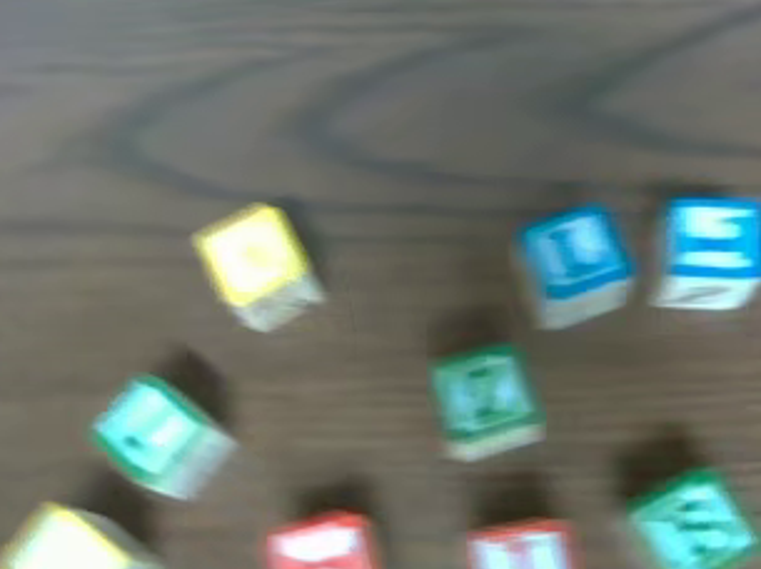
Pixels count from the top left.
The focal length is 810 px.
**After a horizontal flip of the image, would the block at (253,253) sit on the right side of the small pale wooden cube at (73,565)?
[1] no
[2] yes**
1

**Which is nearer the left edge of the frame, the block at (253,253) or the small pale wooden cube at (73,565)?
[1] the block
[2] the small pale wooden cube**
2

**Once the picture is rotated 180 degrees, which would have the smaller top-origin y pixel value, the red-bordered cube at (323,565) or the block at (253,253)?
[1] the red-bordered cube
[2] the block**
1

